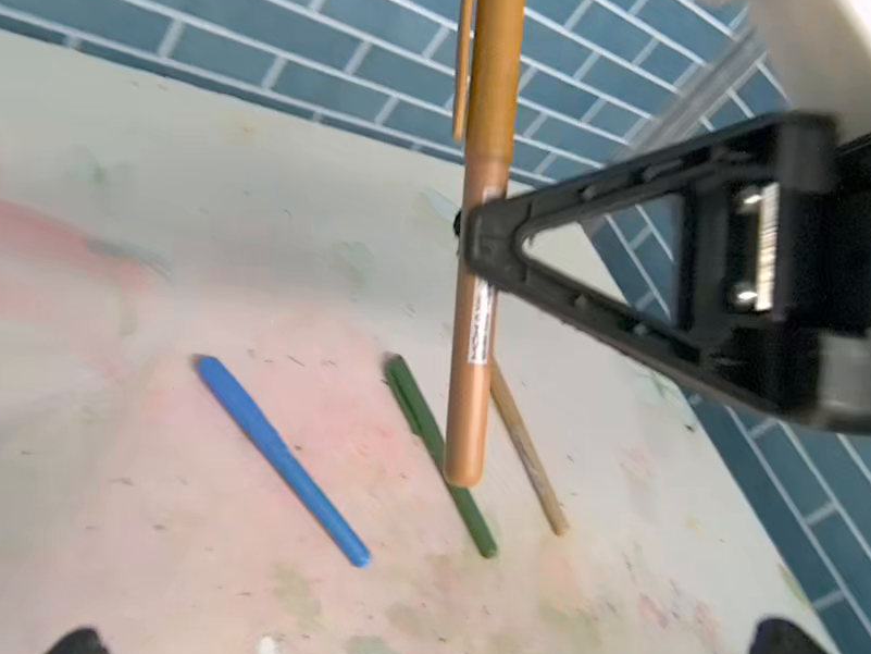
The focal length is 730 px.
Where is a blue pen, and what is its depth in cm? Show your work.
Location: (276, 458)
Opposite edges: (199, 355), (369, 564)
Apparent size = sqrt((369 - 199)^2 + (564 - 355)^2) = 269 px
Physical size: about 14.3 cm
Depth = focal length * physical size / apparent size = 730 * 14.3 / 269 = 38.8 cm
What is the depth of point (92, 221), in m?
0.441
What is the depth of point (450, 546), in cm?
45.2
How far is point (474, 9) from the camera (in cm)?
18.3
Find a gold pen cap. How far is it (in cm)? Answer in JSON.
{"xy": [496, 26], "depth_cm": 17.8}
